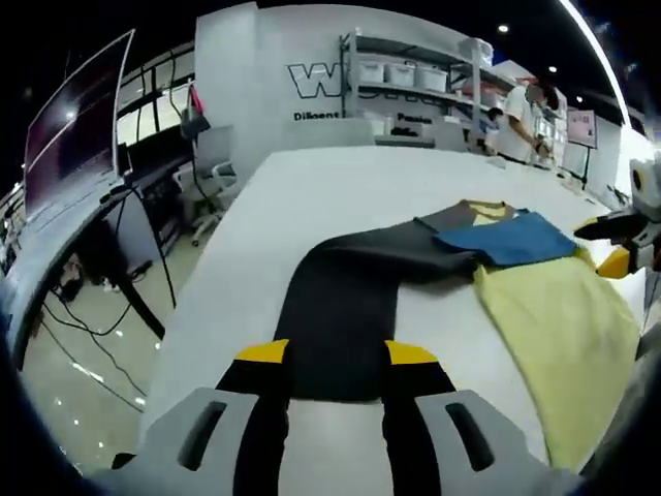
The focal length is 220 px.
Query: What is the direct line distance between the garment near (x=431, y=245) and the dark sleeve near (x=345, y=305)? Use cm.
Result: 14.0 cm
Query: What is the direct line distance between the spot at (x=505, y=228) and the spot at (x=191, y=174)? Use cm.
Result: 218.8 cm
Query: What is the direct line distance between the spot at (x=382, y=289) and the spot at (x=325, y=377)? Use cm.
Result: 9.7 cm
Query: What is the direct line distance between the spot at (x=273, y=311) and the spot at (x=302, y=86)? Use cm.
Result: 266.2 cm
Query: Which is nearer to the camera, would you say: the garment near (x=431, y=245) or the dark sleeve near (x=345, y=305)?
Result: the dark sleeve
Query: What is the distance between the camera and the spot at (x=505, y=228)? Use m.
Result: 0.282 m
